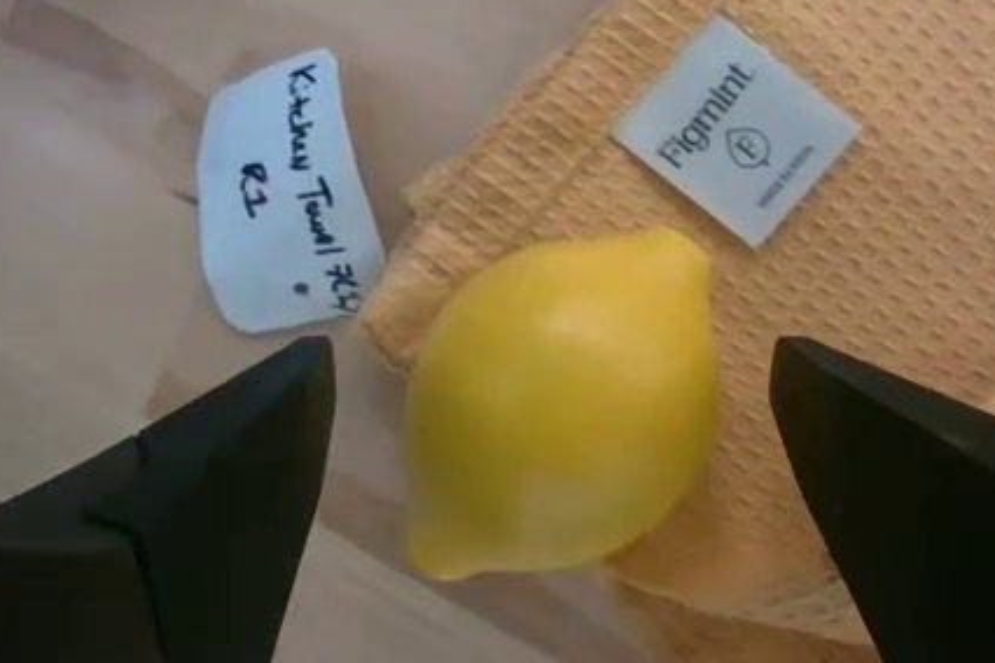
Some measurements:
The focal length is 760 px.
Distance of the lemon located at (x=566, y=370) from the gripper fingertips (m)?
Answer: 0.009 m
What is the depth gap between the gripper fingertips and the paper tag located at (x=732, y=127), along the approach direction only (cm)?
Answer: 2.6 cm
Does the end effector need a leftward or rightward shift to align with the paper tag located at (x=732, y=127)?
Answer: Right
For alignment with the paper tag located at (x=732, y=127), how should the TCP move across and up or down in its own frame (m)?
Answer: Right 0.027 m, then up 0.029 m
